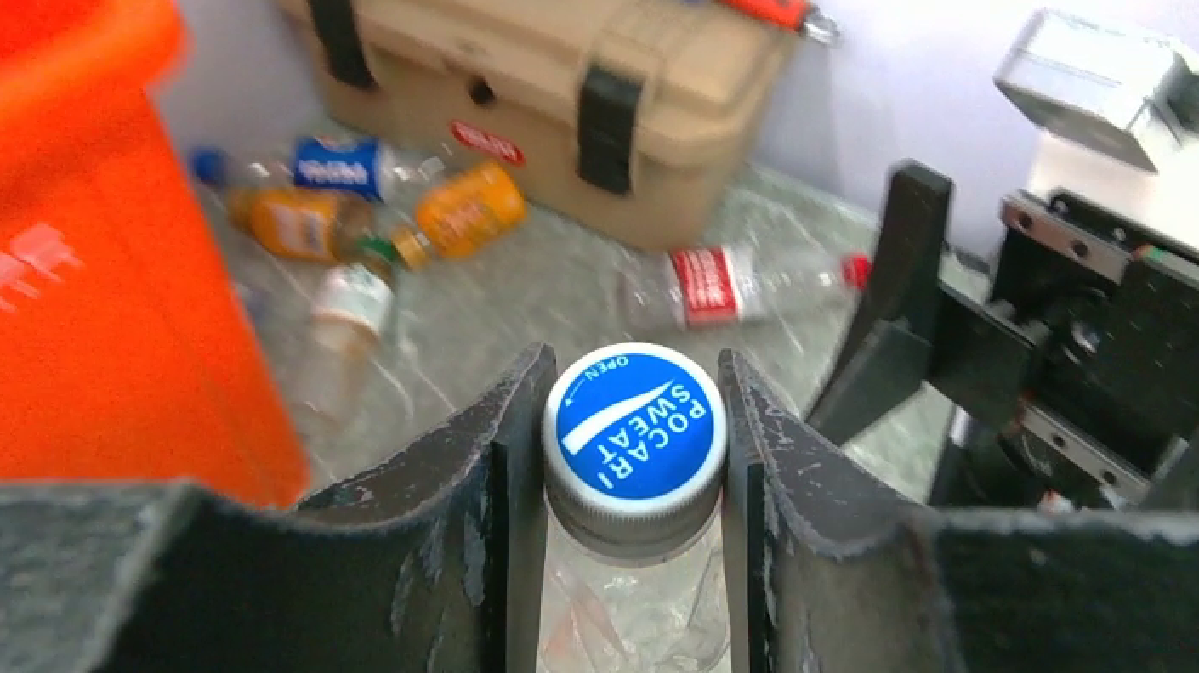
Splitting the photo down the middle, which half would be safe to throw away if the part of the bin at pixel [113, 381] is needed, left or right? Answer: right
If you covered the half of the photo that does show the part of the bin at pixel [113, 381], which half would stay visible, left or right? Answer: right
